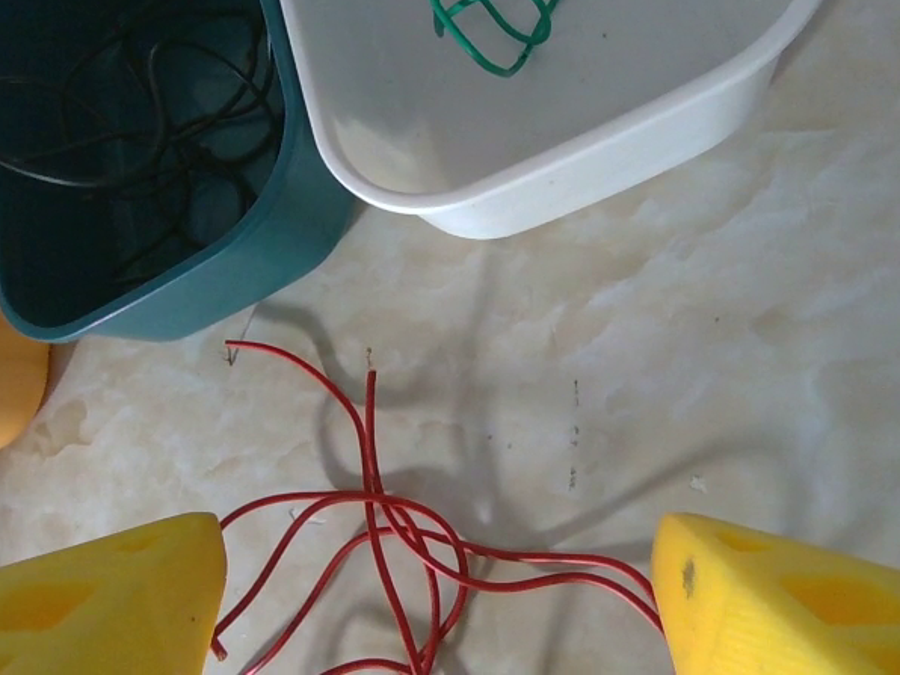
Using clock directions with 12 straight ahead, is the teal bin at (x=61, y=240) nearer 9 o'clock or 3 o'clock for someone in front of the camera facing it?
3 o'clock
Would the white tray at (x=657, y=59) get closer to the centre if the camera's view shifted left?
no
